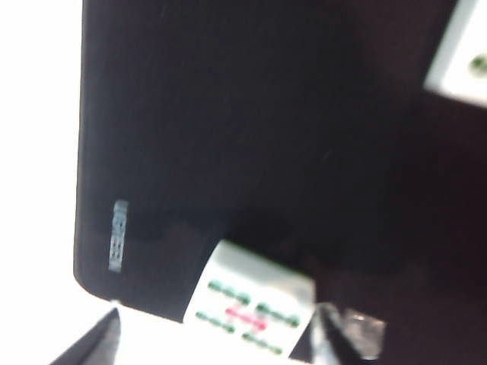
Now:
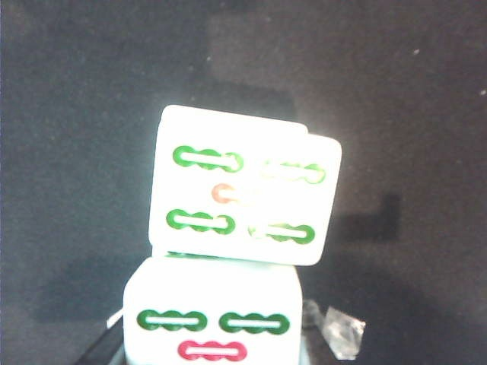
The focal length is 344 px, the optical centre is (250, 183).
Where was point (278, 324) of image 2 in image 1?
moved
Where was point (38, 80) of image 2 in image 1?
out of view
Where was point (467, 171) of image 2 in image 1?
out of view
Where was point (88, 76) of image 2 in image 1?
out of view
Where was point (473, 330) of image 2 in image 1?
out of view
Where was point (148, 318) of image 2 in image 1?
moved
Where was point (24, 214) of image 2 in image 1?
out of view
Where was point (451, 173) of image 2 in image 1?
out of view
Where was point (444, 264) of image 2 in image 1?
out of view
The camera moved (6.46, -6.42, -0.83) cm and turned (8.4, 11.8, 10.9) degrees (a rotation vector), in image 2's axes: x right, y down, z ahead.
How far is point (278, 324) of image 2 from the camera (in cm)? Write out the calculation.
Match in image 1: it moved, so can't triangulate
Depth by eye ≈ 8.5 cm
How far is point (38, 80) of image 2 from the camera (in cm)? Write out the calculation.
Match in image 1: out of view, so can't triangulate
Depth by eye ≈ 11.9 cm
